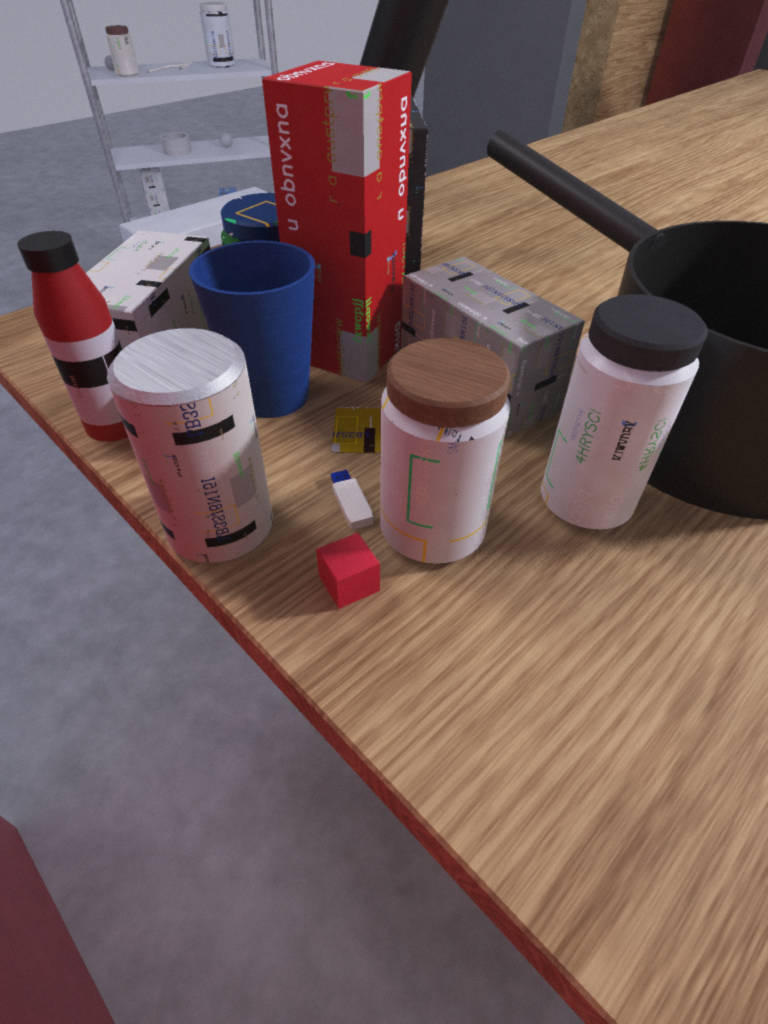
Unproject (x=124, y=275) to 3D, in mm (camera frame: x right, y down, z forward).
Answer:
(-202, -184, 466)

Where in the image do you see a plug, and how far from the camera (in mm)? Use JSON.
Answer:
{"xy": [351, 500], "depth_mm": 387}

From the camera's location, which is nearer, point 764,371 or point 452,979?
point 764,371

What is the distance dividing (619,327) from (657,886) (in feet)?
0.822

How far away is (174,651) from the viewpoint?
4.008 feet

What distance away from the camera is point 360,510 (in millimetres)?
381

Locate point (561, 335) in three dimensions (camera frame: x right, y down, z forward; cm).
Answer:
(12.1, -12.0, 40.8)

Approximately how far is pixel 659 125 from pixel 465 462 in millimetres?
1100

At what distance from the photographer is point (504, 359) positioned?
0.406m

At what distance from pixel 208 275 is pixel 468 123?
73.06 inches

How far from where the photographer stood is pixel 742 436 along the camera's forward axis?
0.352m

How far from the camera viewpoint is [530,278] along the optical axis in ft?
2.072

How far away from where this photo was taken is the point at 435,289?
44.4 centimetres

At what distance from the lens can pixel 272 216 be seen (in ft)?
1.547

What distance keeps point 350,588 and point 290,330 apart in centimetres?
18.9

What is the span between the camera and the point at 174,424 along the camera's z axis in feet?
0.921

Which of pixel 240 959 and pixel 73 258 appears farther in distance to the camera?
pixel 240 959

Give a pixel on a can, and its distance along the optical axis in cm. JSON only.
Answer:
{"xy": [195, 440], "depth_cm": 29.0}

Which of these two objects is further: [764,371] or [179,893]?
[179,893]
